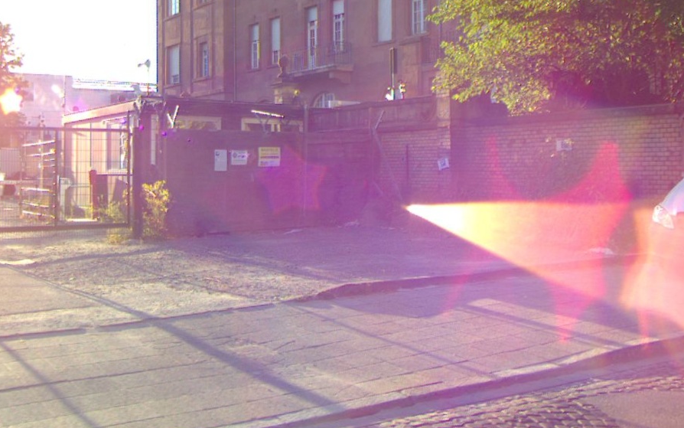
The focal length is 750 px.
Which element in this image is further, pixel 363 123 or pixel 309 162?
pixel 363 123

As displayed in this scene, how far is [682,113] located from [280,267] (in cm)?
697

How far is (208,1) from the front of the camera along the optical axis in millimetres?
45121

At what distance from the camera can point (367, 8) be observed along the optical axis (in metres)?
35.4

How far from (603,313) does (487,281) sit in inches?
66.7

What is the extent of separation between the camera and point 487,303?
341 inches

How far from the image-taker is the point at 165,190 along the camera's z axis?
1476cm

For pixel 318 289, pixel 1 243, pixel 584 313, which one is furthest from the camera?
pixel 1 243

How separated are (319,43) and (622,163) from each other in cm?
2587

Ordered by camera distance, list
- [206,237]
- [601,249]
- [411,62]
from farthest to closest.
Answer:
[411,62] → [206,237] → [601,249]

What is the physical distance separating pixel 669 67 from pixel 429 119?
4707 mm

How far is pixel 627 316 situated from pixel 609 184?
6253 mm

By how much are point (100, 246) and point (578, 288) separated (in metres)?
8.12

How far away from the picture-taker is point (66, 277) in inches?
394

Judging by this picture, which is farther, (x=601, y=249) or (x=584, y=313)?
(x=601, y=249)

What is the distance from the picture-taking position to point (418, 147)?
17.8 meters

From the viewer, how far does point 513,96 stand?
17896 mm

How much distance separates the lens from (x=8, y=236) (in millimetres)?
14907

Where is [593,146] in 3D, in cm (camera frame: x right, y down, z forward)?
(440, -120, 1442)

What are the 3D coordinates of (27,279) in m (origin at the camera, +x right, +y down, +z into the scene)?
(-4.16, 0.87, 9.54)

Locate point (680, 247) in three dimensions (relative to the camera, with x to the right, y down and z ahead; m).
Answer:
(3.93, 0.35, 9.88)

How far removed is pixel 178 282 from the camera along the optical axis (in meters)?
9.78

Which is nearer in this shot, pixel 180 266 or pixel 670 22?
pixel 180 266
